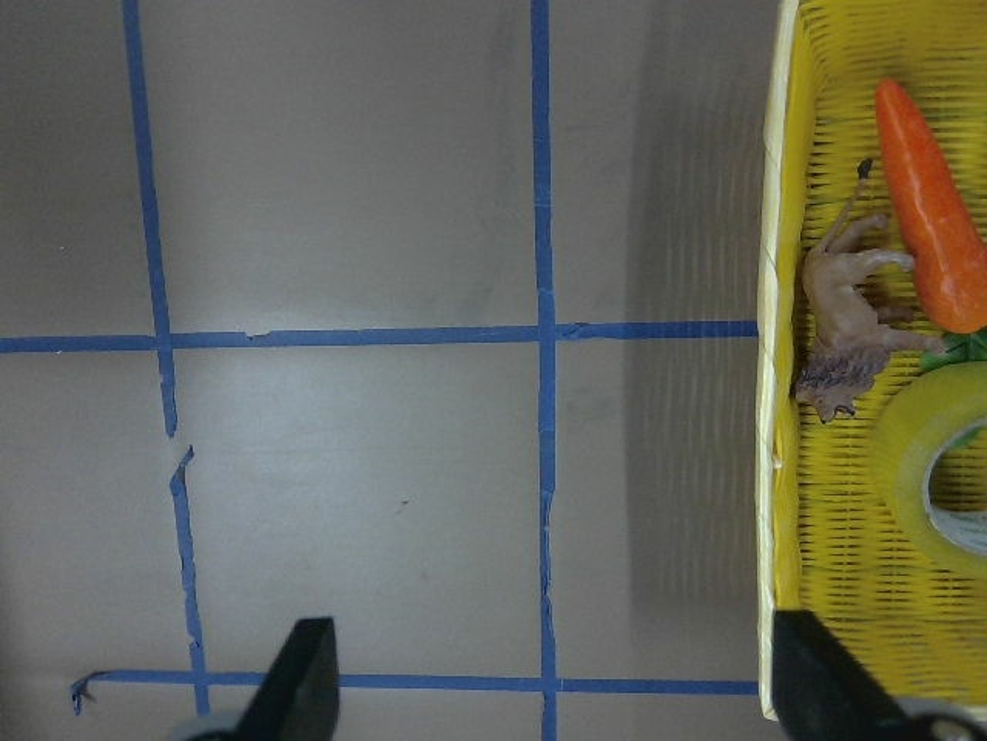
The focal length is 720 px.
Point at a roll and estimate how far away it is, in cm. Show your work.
Location: (936, 409)
Edges: (929, 372), (929, 556)
Size in pixels = 556 − 372 = 184 px
True size ≈ 10.2 cm
Depth = focal length × true size / size in pixels = 720 × 10.2 / 184 = 39.9 cm
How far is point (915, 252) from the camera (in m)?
0.392
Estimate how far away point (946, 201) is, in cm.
37.8
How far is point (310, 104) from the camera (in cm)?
43.0
